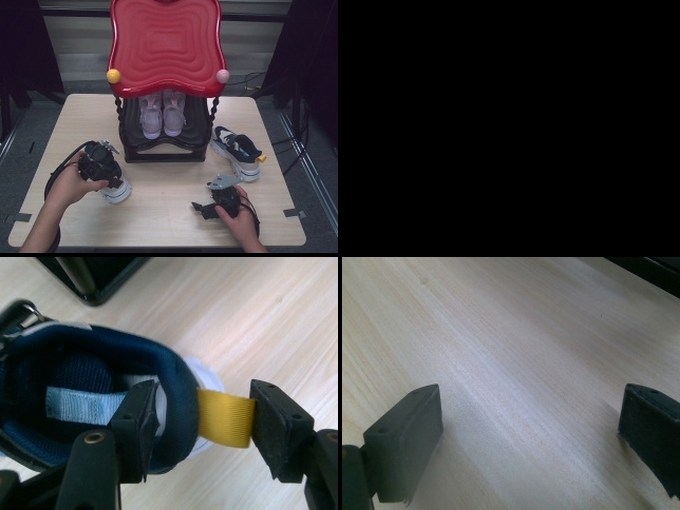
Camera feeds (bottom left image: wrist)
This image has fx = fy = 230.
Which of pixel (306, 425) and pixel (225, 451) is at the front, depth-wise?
pixel (306, 425)

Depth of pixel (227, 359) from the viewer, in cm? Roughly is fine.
20 cm

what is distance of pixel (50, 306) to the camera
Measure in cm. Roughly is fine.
19 cm

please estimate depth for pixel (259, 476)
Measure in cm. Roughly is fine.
19 cm

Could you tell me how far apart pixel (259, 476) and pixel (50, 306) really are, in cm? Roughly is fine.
23 cm

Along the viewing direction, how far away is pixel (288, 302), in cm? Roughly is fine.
20 cm

